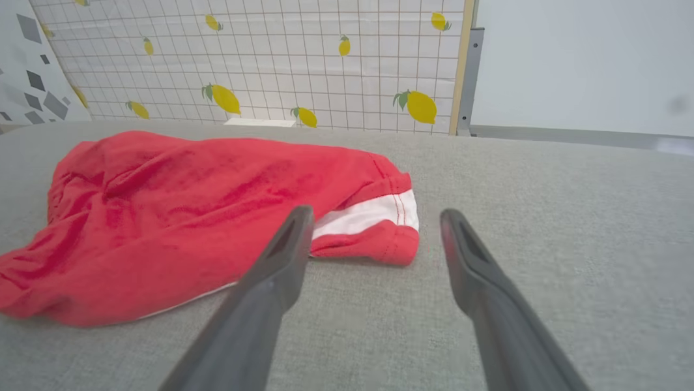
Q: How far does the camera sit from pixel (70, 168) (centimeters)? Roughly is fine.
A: 27 centimeters
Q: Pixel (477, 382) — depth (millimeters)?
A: 160 millimeters
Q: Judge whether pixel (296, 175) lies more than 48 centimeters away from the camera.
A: no
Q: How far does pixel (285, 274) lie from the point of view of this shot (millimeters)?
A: 83 millimeters
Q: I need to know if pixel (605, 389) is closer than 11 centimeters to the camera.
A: no
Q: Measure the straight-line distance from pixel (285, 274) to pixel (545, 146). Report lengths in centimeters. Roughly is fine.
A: 37 centimeters
